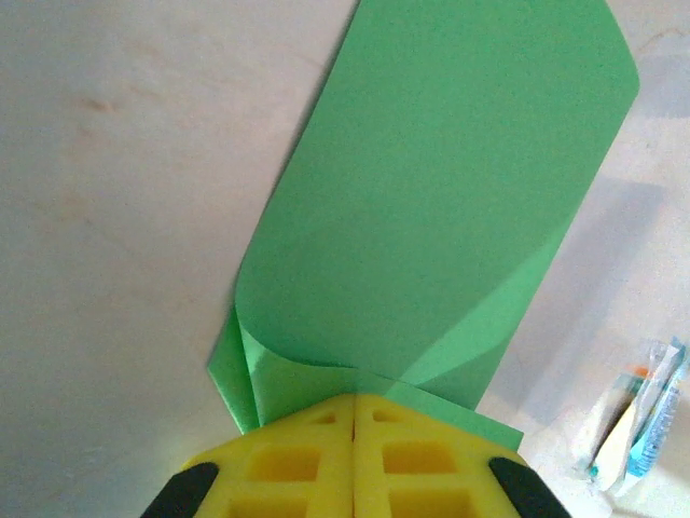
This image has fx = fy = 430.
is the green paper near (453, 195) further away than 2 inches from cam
Yes

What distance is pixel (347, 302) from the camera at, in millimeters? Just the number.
83

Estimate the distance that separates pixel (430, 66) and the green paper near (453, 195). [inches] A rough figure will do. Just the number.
1

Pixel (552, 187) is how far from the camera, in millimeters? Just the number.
115

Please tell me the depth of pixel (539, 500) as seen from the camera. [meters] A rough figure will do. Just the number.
0.05

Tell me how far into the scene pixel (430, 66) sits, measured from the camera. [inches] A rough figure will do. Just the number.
3

